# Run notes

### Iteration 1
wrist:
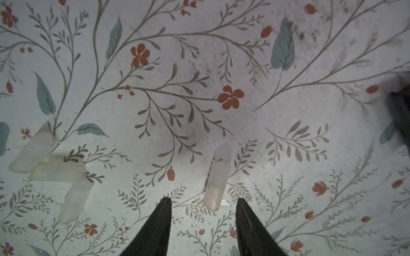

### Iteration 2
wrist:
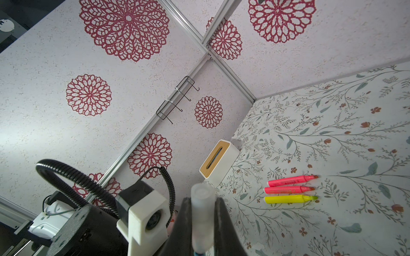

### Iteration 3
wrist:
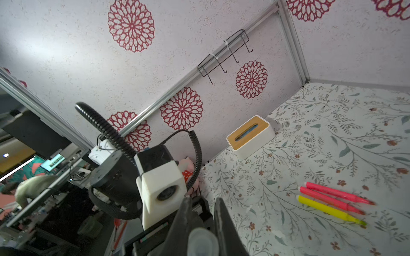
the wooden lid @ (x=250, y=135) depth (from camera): 58.9cm.
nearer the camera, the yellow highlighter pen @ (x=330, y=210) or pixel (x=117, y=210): Pixel (x=117, y=210).
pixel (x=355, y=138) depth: 40.6cm.
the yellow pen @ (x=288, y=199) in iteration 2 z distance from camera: 33.3cm.
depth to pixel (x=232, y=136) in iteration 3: 65.5cm.
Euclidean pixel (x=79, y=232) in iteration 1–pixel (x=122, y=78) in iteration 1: 15.4cm.
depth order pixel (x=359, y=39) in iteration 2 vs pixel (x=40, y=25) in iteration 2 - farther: Pixel (x=40, y=25) in iteration 2.
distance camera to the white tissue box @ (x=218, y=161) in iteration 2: 59.7cm.
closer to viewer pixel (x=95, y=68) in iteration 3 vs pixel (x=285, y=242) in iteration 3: Pixel (x=285, y=242) in iteration 3.
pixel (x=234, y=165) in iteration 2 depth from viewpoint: 59.8cm.
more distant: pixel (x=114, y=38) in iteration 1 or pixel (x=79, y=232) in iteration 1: Pixel (x=79, y=232) in iteration 1.
